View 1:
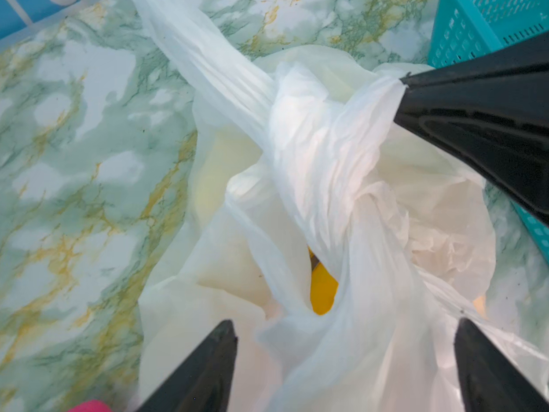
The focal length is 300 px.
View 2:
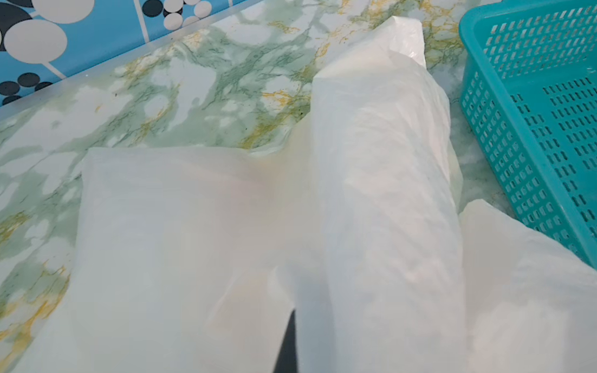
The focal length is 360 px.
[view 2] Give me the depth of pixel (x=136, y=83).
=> ~16.0 inches.
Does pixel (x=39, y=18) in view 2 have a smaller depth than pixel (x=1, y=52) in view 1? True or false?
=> False.
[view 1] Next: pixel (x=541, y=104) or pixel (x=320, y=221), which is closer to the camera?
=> Pixel (x=541, y=104).
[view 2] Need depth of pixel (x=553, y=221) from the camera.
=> ~11.9 inches.
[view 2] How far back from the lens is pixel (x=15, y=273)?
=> ~13.5 inches.
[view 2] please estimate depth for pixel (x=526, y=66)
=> ~15.8 inches.
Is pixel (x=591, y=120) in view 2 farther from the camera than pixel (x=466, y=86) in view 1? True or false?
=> True.
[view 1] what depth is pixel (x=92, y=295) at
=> ~10.0 inches.
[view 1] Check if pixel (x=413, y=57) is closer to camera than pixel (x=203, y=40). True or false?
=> False.
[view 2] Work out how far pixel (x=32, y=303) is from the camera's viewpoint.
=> ~13.3 inches.
